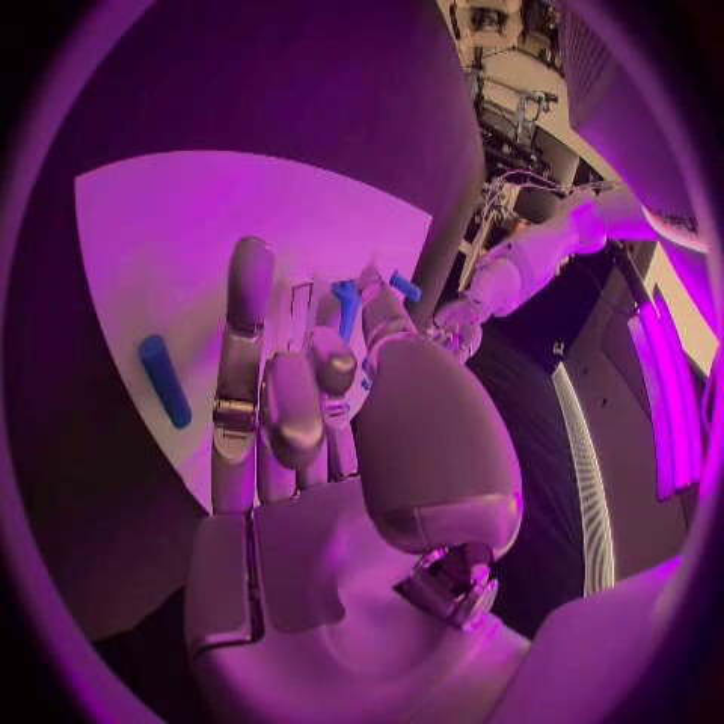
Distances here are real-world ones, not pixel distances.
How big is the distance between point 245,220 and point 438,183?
30.3cm

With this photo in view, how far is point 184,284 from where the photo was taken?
79mm

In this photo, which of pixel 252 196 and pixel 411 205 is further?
pixel 411 205

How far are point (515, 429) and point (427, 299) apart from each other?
4.144 feet

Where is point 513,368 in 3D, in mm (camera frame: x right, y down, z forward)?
(1608, 59, 1743)

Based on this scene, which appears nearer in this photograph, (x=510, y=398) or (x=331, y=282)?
(x=331, y=282)

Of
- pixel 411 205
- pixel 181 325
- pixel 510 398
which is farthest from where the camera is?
pixel 510 398

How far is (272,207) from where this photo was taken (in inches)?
3.95

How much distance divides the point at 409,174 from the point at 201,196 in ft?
0.707

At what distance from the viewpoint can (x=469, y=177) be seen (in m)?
0.374

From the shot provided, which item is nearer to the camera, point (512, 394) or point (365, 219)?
point (365, 219)

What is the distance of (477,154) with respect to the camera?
342mm

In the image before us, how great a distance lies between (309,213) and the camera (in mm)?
124

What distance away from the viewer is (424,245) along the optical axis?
342mm

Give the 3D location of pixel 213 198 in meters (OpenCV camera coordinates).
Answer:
(-0.069, -0.063, 0.071)

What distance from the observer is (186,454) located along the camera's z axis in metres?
0.123

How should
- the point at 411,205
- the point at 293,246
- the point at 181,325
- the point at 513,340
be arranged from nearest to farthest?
the point at 181,325, the point at 293,246, the point at 411,205, the point at 513,340

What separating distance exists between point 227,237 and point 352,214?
10.7 cm

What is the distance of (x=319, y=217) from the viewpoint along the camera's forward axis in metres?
0.132

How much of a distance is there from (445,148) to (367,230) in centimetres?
20.2

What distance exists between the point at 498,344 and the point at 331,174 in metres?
2.406

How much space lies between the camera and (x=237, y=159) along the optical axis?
2.77 inches

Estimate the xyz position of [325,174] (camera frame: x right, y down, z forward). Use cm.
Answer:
(-2.2, -10.3, 11.6)
